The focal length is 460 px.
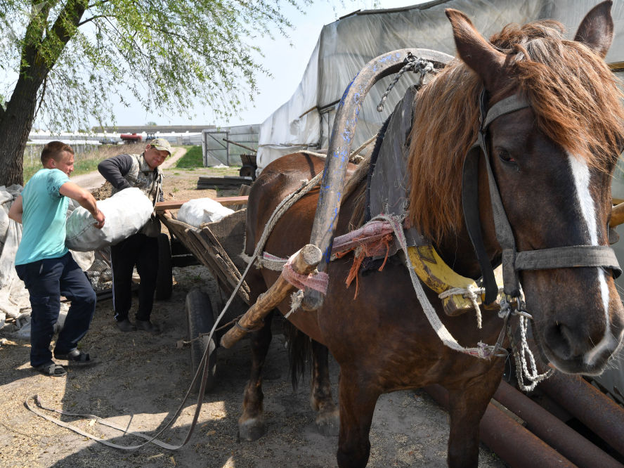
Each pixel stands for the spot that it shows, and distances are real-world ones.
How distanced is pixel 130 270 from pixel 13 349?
4.15ft

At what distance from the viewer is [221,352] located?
418cm

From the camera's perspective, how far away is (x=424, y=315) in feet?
5.29

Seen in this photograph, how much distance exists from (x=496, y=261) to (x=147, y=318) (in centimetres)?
401

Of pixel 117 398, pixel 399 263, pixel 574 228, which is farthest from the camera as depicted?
pixel 117 398

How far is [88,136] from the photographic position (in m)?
8.40

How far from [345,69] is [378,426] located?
495 cm

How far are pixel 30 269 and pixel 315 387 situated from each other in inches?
96.4

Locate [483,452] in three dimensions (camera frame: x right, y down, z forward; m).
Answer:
(1.06, 1.35, 2.81)

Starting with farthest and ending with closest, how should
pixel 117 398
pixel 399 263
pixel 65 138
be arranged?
pixel 65 138 → pixel 117 398 → pixel 399 263

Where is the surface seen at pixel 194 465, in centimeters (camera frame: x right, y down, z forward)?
(-70, 138, 273)

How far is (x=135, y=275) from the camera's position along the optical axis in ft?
19.6

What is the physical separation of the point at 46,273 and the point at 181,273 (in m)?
3.06

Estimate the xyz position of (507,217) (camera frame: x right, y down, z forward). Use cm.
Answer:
(51, -4, 118)

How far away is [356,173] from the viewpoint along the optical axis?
208cm

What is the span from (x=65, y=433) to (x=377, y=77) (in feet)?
9.65

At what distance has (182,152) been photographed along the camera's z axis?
103 feet

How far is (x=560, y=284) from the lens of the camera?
1057 millimetres

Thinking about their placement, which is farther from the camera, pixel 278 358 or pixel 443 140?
pixel 278 358

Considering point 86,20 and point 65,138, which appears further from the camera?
point 65,138

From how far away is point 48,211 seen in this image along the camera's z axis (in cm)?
372

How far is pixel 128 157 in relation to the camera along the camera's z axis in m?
4.57
